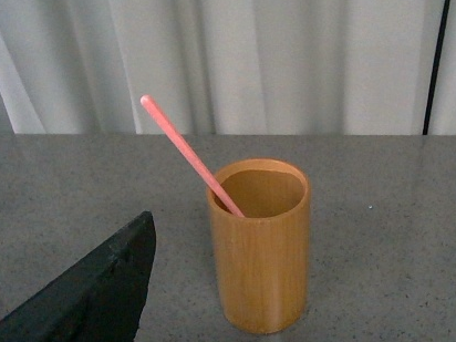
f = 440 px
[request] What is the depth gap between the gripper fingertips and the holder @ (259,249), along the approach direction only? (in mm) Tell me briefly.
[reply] Roughly 159 millimetres.
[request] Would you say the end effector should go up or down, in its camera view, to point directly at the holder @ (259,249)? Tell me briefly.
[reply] Down, in its own frame.
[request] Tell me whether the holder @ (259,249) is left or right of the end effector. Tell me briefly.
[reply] Left, that's it.
